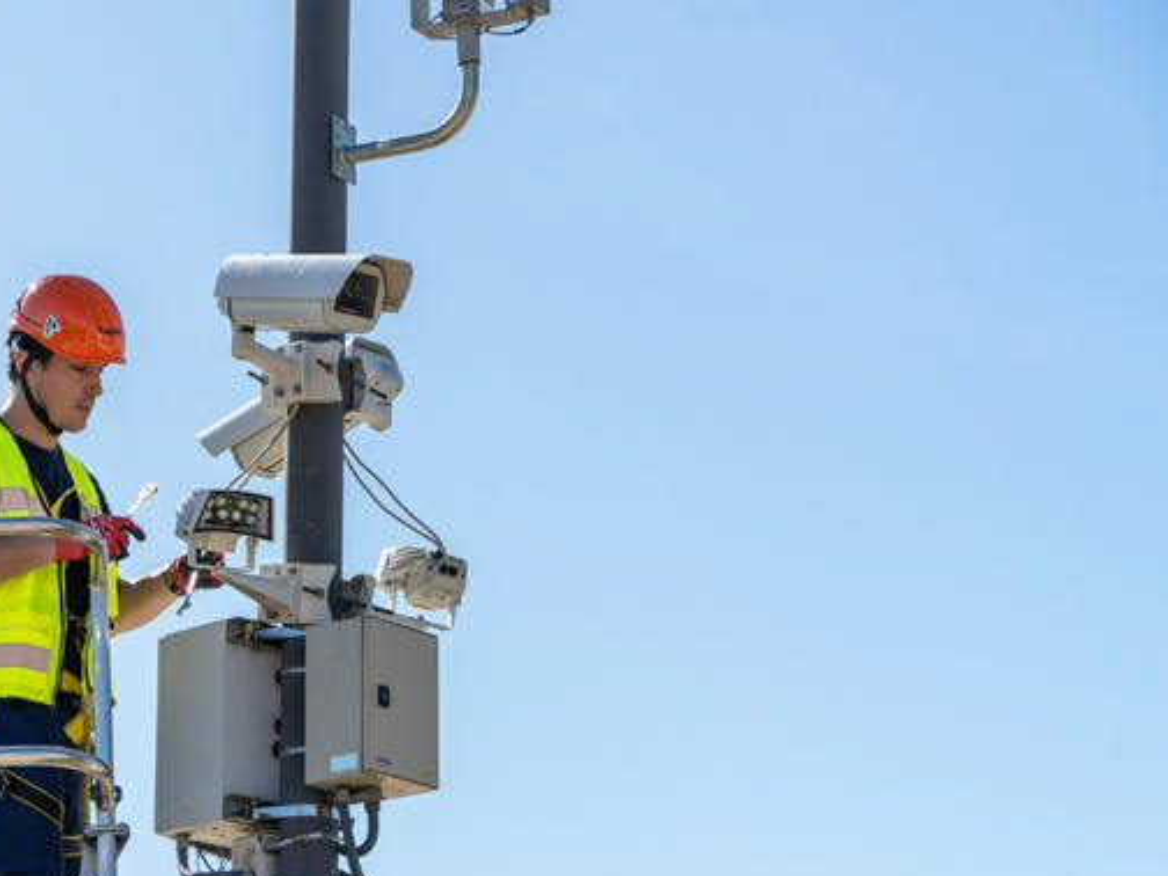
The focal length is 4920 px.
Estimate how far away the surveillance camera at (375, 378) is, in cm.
1492.1
